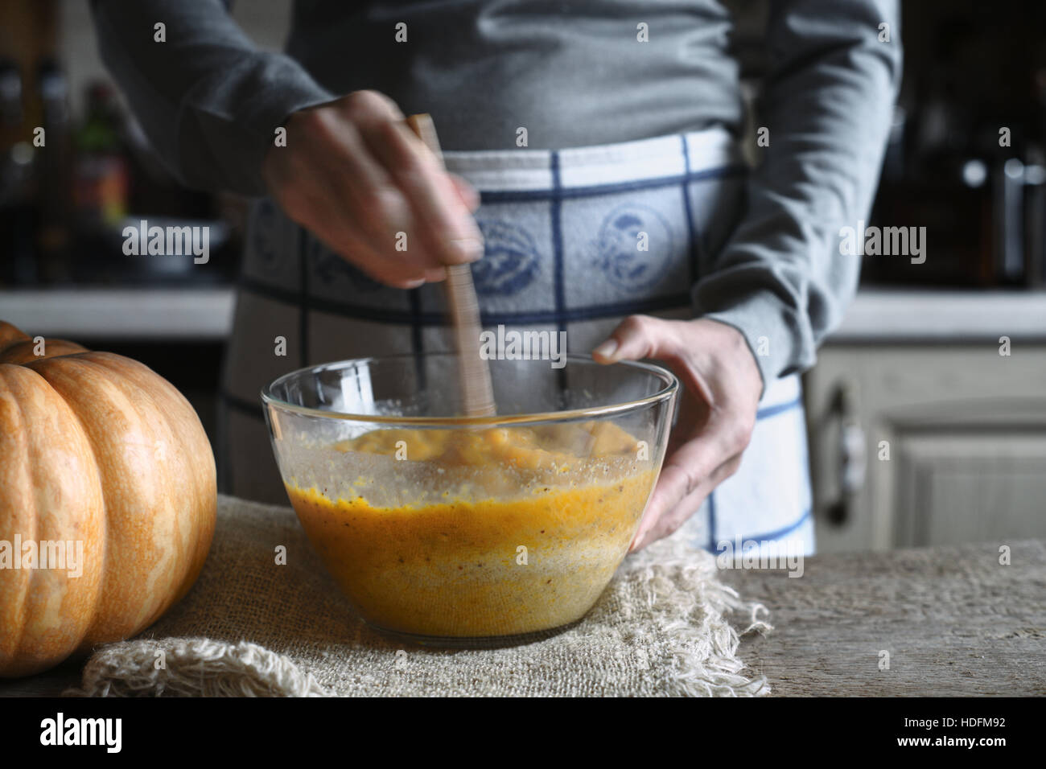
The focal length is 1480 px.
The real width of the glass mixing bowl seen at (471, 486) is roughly twenty centimetres.
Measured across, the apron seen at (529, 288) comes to forty-three centimetres.
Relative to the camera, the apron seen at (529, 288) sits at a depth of one hundred nine centimetres.
